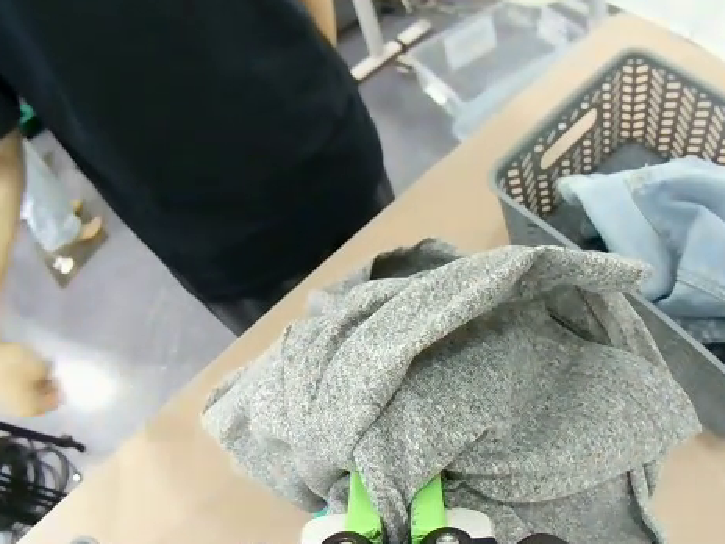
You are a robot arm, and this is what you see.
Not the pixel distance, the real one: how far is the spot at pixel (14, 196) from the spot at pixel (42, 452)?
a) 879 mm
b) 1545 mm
b

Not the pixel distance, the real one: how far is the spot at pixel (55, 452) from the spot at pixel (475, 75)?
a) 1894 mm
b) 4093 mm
a

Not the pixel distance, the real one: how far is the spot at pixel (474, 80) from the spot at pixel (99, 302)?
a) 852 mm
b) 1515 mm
b

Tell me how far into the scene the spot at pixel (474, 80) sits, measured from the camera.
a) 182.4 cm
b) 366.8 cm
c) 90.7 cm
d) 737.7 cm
a

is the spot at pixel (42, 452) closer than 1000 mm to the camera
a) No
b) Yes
a

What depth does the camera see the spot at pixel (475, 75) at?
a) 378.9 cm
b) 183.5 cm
b

